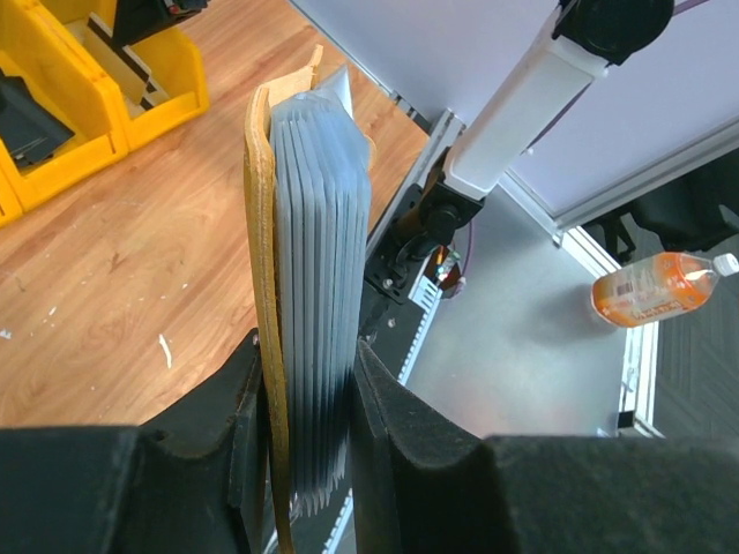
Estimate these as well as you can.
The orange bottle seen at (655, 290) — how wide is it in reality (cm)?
10.5cm

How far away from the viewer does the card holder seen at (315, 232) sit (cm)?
8.9cm

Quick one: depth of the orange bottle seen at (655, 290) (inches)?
30.6in

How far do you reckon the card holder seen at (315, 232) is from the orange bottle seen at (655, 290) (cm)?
87.1cm

